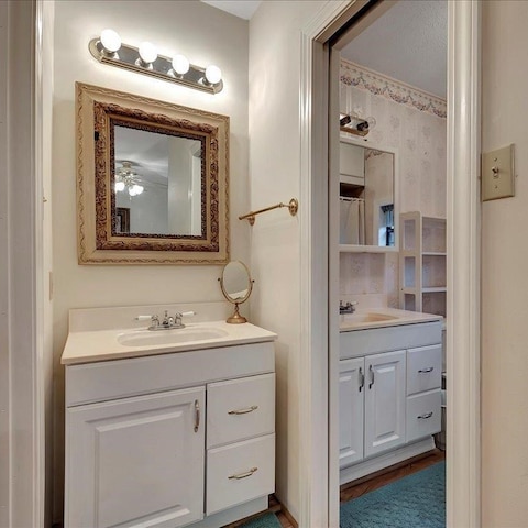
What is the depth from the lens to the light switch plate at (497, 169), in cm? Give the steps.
Edge pixels: (498, 148), (498, 199)
Actual span parallel to the image plane ≈ 11.3 cm
Span in the image = 199 - 148 = 51 px
Focal length ≈ 340 px
Depth = focal length * actual span / span in the image = 340 * 11.3 / 51 = 75.3 cm
